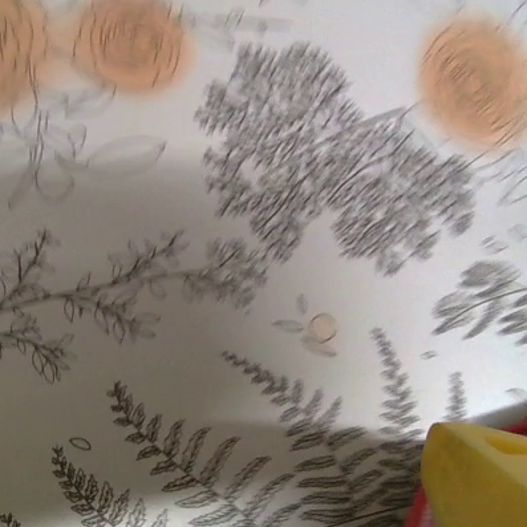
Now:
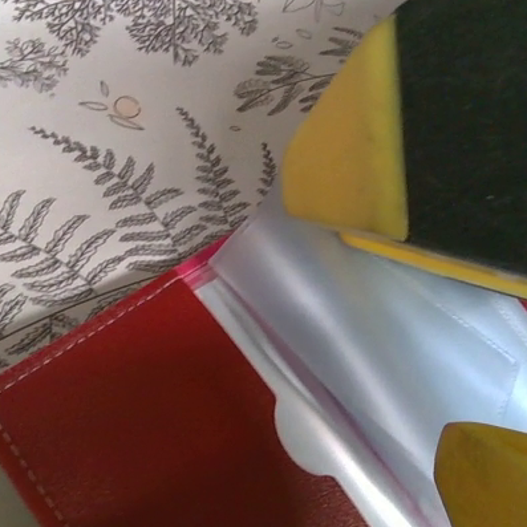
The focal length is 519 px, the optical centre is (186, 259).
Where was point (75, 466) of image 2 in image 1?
out of view
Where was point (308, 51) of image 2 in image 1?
[522, 254]
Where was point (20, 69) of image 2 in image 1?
[218, 278]
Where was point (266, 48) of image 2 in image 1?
[477, 251]
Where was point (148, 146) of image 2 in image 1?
[338, 376]
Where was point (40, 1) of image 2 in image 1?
[246, 189]
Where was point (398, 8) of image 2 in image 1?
moved
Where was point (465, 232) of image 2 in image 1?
moved
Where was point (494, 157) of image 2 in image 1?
out of view
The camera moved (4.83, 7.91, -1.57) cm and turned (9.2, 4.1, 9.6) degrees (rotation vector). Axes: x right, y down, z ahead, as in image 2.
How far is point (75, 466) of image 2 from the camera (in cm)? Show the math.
Same point in image 1: out of view, so can't triangulate
Depth ~ 11.7 cm
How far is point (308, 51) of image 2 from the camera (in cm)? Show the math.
Same point in image 1: (522, 254)
Lens distortion: small
Corrected for the turn = (522, 254) rotated by (-9.2, -4.1, -9.6) degrees = (474, 285)
Disparity in y = 285 - 51 = 234 px
Pixels from centre = 285 - 259 = 26 px
Depth = (focal length * move down - pixels from centre * move ahead) / disparity = (519 * 7.91 - 26 * (-1.57)) / 234 = (4105.29 - (-40.82)) / 234 = 4146.11 / 234 = 17.7 cm
